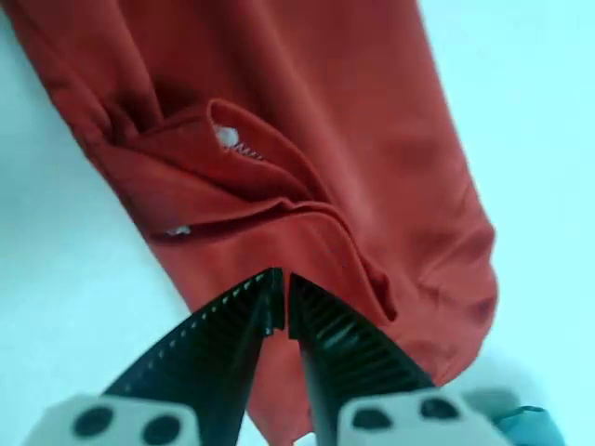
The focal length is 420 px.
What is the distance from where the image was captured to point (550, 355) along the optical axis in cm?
21.2

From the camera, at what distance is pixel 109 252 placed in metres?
0.152

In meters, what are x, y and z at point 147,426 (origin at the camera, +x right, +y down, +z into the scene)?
(-0.026, 0.034, 0.070)

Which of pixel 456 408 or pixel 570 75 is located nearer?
pixel 456 408

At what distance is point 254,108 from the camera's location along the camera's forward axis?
15.4 centimetres

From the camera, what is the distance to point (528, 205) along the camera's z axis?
0.195m

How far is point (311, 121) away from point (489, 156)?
0.274ft

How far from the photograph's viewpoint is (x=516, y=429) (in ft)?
0.625

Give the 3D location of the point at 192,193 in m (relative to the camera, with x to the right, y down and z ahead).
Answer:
(-0.038, -0.010, 0.142)

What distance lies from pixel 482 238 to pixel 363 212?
0.195 feet

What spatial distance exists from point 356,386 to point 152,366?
0.139ft

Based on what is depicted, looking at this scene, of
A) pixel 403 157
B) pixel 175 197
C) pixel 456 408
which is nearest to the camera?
pixel 456 408

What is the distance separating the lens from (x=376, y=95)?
0.545 feet

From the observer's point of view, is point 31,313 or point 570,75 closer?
point 31,313

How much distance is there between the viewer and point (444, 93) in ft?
0.565

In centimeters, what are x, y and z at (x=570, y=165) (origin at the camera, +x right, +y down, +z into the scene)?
(12.4, -2.7, 19.7)

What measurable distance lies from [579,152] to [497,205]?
49mm

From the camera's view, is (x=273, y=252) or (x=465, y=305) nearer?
(x=273, y=252)

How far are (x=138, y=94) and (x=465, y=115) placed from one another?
129 mm

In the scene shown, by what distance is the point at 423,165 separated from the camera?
0.176 meters

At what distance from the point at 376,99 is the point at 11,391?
178 millimetres

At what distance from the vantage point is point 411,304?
0.183 m

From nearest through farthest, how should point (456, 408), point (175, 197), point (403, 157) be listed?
point (456, 408) → point (175, 197) → point (403, 157)
